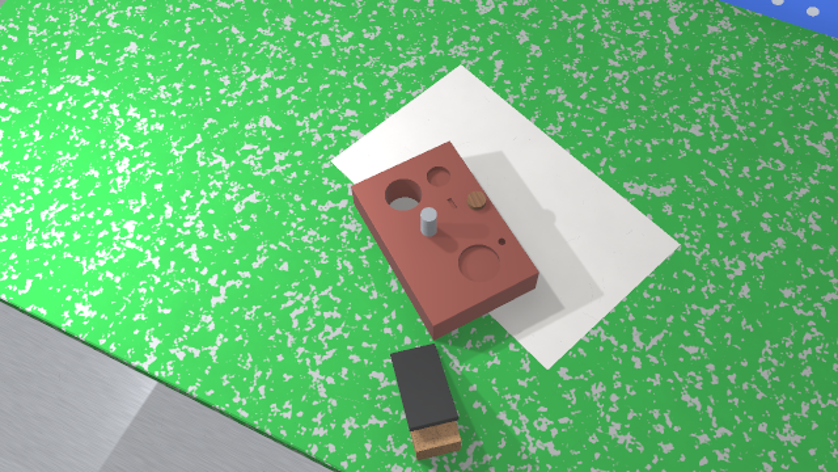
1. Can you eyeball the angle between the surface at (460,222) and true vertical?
90 degrees
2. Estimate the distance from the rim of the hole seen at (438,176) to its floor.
8 mm
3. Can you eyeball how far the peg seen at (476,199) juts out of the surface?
8 mm
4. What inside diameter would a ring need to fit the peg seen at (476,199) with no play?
23 mm
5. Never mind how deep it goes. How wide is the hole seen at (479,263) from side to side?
49 mm
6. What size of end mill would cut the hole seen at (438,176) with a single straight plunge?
30 mm
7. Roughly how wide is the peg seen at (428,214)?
19 mm
